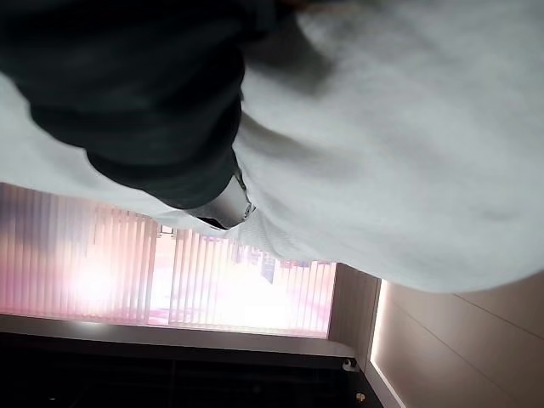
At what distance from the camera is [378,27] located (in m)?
0.076

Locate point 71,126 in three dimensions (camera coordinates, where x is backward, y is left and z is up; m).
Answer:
(-0.072, 0.051, 0.025)

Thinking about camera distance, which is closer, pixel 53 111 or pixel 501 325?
pixel 53 111

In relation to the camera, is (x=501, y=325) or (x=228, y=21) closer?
(x=228, y=21)

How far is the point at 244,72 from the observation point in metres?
0.077

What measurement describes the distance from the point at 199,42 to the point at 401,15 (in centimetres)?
6.1

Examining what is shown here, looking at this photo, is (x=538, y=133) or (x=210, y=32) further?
(x=538, y=133)

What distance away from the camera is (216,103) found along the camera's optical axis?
0.074 metres

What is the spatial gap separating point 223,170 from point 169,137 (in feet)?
0.089

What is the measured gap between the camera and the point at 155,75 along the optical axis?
62 millimetres

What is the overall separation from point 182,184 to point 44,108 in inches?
1.66

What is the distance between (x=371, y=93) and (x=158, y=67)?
2.60 inches

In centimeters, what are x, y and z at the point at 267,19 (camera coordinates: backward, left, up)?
(-6.7, -0.2, 4.9)

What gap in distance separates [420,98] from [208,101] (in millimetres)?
67

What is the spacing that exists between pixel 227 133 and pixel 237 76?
0.019m

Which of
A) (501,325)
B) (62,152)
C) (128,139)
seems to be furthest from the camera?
(501,325)

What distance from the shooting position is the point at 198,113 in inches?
2.87

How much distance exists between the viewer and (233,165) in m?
0.102

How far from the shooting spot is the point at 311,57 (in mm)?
85

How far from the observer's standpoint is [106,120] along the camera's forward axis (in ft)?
0.228

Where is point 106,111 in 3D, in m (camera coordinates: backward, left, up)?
(-0.068, 0.038, 0.026)

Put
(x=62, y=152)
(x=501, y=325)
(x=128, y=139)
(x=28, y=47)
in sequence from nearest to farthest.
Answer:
(x=28, y=47) < (x=128, y=139) < (x=62, y=152) < (x=501, y=325)

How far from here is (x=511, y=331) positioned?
3.693 feet
